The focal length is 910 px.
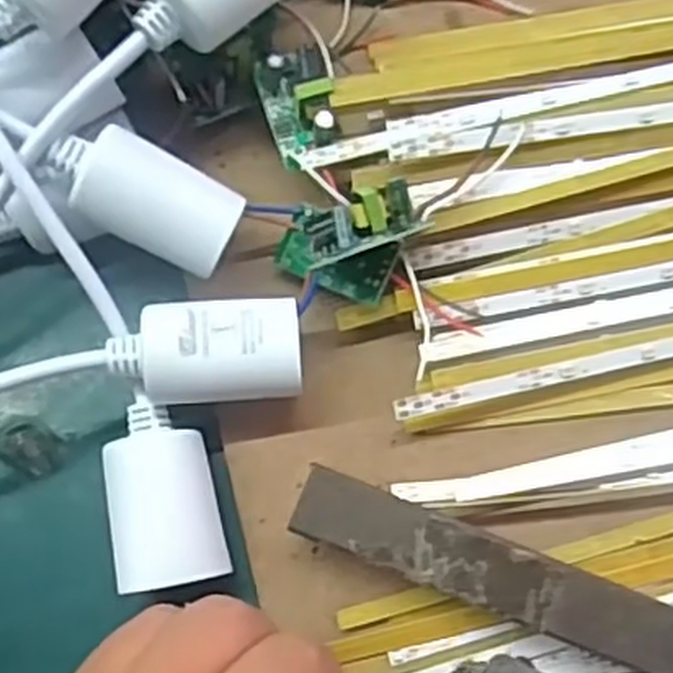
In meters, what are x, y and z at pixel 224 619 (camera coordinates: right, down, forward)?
(-0.026, 0.067, 0.213)

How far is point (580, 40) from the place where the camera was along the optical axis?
285mm

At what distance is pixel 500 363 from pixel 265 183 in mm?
98

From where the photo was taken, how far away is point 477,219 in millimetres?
271

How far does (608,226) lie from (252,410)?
12.2 cm

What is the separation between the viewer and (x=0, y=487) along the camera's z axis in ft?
0.945

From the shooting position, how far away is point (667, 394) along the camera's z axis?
0.263 metres

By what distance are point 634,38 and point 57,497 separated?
22.5cm

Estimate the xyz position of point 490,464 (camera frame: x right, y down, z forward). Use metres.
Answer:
(0.047, 0.039, 0.266)

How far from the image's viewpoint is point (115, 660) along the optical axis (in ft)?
0.694

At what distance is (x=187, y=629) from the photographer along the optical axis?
0.696 ft

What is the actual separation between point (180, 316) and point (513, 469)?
0.105 meters

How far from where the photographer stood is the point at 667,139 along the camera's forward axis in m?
0.269

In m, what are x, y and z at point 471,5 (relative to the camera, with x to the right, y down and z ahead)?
(0.046, -0.109, 0.312)

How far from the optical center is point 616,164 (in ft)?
0.888

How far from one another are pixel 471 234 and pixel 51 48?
0.128 metres

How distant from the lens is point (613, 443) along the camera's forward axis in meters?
0.261
